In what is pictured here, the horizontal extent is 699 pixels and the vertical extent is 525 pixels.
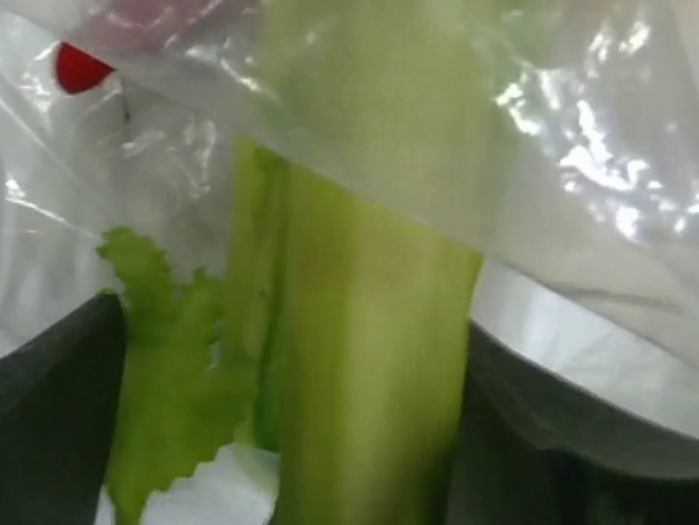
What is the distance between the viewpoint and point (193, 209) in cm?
15.2

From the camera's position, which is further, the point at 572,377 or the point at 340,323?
the point at 572,377

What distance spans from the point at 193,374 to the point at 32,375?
0.145 ft

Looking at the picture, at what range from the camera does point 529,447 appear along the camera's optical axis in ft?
0.257

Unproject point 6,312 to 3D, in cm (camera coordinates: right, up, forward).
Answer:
(-7.1, -1.0, 14.9)

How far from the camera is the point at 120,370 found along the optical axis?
0.469ft

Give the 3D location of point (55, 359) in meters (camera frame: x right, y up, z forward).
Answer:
(-0.043, -0.014, 0.106)

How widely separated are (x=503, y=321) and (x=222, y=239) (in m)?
0.067

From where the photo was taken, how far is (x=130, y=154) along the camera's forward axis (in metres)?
0.148

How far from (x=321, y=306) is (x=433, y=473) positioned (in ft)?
0.092

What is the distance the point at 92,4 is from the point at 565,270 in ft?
0.379

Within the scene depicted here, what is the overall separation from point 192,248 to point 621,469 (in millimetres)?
107

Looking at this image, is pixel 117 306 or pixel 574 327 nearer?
pixel 117 306

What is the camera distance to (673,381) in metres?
0.184

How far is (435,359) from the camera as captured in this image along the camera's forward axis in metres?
0.099

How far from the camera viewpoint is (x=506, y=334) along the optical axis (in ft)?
0.567

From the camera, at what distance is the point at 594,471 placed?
6.4cm

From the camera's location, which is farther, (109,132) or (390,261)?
(109,132)

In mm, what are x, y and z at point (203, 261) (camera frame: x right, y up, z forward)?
(-31, 0, 153)

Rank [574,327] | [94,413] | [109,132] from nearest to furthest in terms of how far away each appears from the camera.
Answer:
[94,413] < [109,132] < [574,327]

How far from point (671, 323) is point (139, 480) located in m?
0.126

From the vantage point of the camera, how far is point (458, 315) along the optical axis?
0.101m

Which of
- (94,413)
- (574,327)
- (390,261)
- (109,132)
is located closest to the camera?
(390,261)
